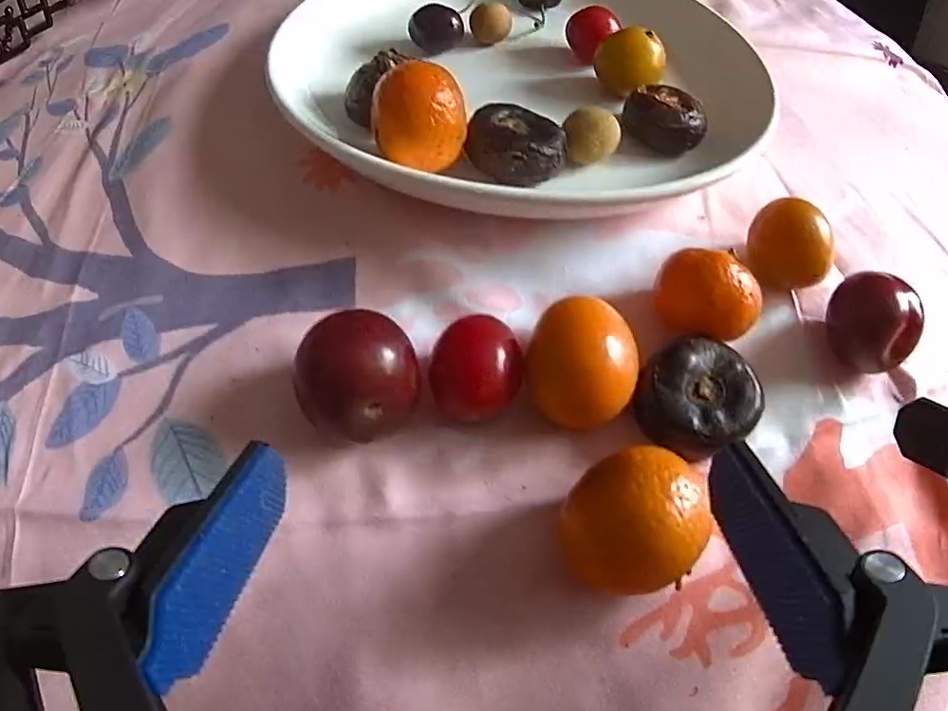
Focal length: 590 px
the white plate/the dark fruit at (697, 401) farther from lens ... the white plate
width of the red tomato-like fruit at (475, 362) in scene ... 0.03 metres
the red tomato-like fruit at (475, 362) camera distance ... 0.17 metres
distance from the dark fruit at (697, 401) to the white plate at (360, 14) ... 0.28 metres
